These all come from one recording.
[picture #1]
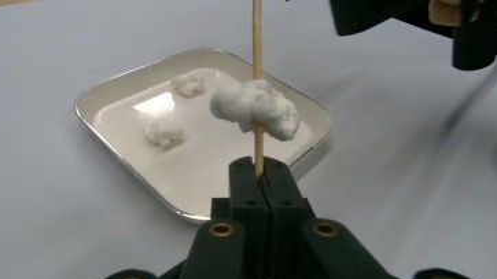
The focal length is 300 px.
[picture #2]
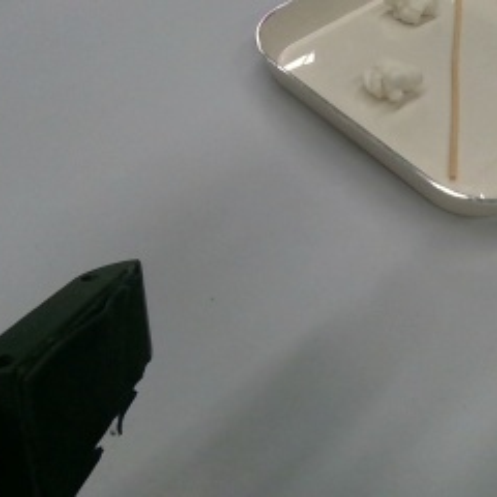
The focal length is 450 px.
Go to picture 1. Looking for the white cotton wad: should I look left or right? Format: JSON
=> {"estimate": "left"}
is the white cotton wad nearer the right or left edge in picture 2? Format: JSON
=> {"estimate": "right"}
